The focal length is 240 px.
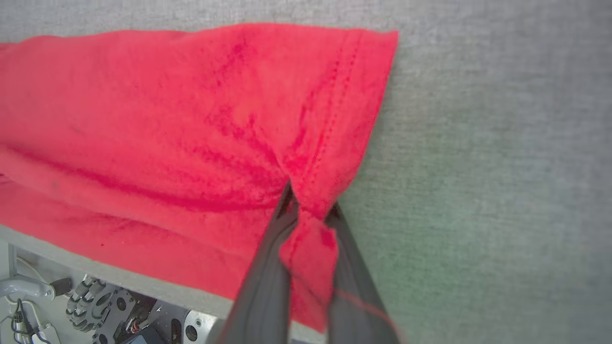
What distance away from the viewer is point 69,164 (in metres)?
0.134

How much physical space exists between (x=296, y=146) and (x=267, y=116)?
1.8 cm

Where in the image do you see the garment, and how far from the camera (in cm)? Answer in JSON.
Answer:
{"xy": [168, 119], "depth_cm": 10.9}

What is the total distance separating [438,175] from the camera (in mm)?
88

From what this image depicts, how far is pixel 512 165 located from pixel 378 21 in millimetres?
72

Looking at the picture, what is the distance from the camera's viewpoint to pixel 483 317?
9.2 centimetres

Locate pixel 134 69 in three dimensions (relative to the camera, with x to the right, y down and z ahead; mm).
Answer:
(-80, -47, 107)

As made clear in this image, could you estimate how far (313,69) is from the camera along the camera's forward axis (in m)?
0.086

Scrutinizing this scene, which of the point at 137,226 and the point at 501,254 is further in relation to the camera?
the point at 137,226

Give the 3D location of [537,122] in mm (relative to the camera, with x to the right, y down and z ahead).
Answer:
(81, -16, 77)

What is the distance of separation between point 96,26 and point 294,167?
0.453 feet

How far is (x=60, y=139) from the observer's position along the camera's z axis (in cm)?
13.0

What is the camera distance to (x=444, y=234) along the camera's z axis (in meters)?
0.091

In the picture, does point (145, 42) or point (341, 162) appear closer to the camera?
point (341, 162)

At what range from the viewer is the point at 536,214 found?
0.081 m

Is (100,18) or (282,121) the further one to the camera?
(100,18)

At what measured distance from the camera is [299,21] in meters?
0.093

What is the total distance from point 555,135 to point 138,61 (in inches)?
6.74
